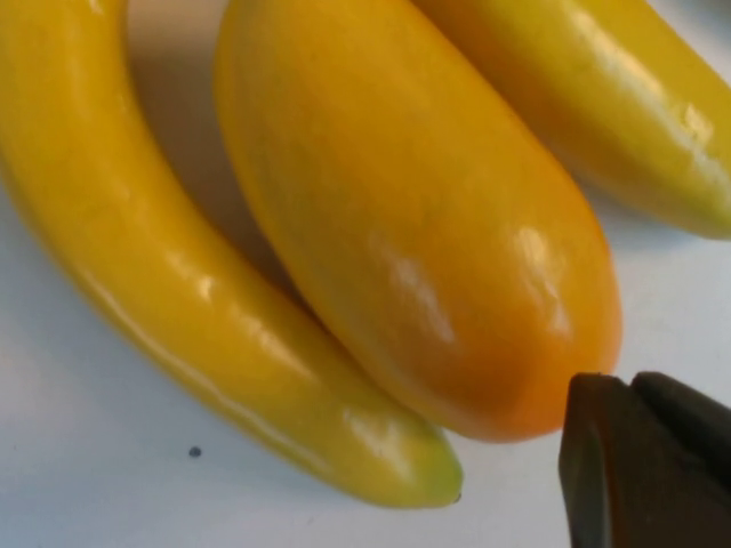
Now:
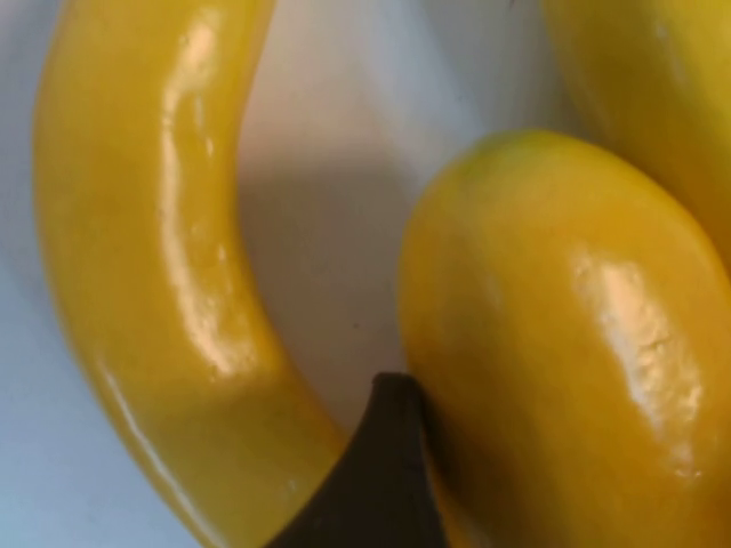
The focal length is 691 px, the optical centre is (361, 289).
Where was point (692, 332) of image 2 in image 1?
[475, 90]
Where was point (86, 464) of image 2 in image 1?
[41, 344]
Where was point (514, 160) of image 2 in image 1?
out of view
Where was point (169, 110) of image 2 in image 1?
out of view
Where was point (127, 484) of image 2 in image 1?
[79, 358]
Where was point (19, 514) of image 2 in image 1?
out of view
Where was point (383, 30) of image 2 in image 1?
out of view
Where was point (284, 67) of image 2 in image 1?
out of view
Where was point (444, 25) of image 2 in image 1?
out of view
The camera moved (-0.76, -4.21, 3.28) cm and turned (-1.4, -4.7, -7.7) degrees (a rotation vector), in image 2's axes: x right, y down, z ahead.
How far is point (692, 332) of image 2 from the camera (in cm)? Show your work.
Match in image 1: (475, 90)
Lens distortion: small
Without the rotation = (475, 90) rotated by (1.4, 4.7, 7.7) degrees = (563, 89)
Shift in y = 89 − 332 = -243 px
Pixels from centre = 89 − 289 = -200 px
Depth = (focal length × move down − pixels from centre × move ahead) / shift = (691 × (-4.21) − (-200) × 3.28) / (-243) = (-2909.11 − (-656)) / (-243) = -2253.11 / (-243) = 9.3 cm
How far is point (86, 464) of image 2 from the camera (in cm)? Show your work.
Match in image 1: (41, 344)
Lens distortion: small
Without the rotation = (41, 344) rotated by (1.4, 4.7, 7.7) degrees = (104, 287)
Shift in y = 287 − 464 = -177 px
Pixels from centre = 287 − 289 = -2 px
Depth = (focal length × move down − pixels from centre × move ahead) / shift = (691 × (-4.21) − (-2) × 3.28) / (-177) = (-2909.11 − (-6.56)) / (-177) = -2902.55 / (-177) = 16.4 cm
